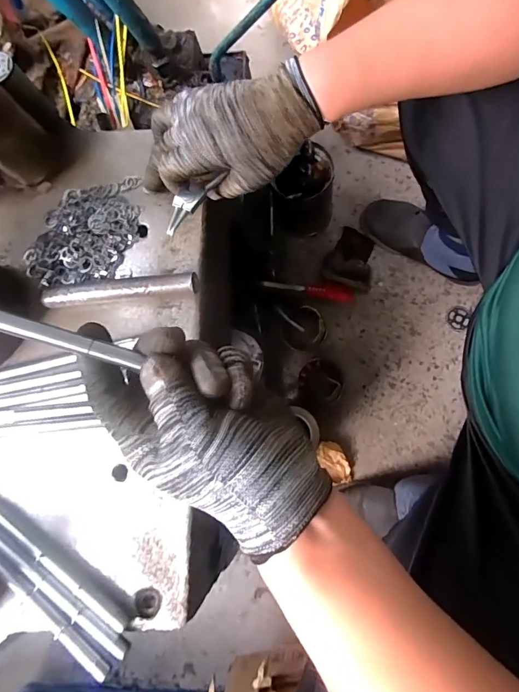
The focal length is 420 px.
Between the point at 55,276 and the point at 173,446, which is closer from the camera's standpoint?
the point at 173,446

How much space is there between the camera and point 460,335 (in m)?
0.775

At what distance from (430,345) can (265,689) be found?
22.30 inches

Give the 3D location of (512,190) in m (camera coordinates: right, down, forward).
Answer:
(0.273, -0.168, 0.397)

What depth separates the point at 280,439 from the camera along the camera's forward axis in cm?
26.2

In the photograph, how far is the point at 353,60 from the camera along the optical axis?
0.301 metres

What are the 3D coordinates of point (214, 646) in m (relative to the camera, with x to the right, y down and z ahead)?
(-0.064, 0.492, 0.793)

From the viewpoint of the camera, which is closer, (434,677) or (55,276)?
(434,677)

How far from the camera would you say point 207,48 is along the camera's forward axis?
1.032m

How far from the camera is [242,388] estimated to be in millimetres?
265

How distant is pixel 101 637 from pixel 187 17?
4.166ft

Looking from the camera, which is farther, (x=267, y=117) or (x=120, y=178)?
(x=120, y=178)

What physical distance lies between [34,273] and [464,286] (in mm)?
724

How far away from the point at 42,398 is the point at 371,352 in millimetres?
574

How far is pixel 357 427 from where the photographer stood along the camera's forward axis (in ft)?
2.585

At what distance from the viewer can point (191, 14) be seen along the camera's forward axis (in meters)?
1.011

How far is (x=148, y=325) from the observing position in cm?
40.7

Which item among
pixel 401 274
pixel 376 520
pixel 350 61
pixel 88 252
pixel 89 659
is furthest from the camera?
pixel 401 274

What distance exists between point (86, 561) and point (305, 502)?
0.229 metres

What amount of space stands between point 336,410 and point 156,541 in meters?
0.464

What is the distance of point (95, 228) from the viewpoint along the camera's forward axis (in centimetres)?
41.6

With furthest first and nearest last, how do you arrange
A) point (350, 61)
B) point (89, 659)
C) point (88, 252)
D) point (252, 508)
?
point (88, 252)
point (89, 659)
point (350, 61)
point (252, 508)

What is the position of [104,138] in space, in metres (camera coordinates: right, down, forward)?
(-0.163, -0.226, 0.443)
